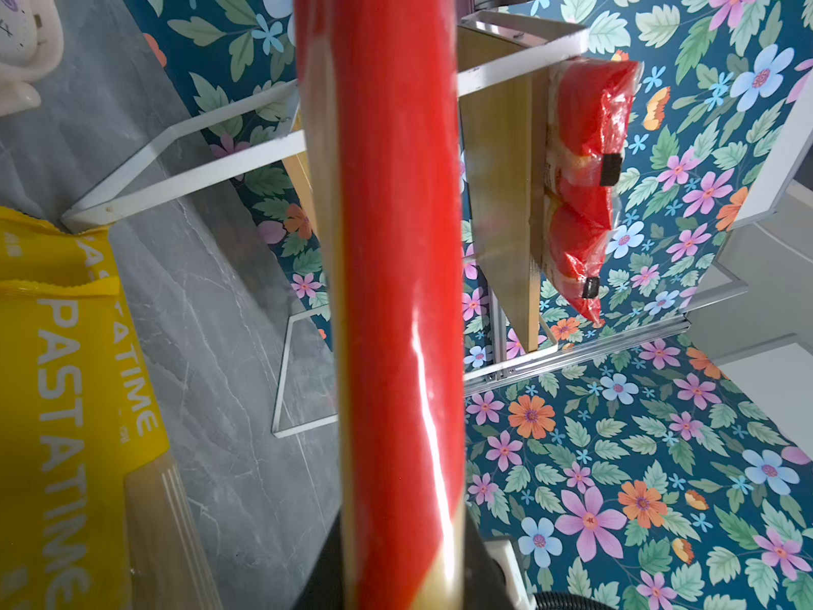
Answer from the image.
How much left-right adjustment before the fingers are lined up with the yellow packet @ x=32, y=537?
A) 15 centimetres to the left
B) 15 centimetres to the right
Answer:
A)
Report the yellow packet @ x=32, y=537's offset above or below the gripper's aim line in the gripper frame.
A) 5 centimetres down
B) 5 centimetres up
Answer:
A)
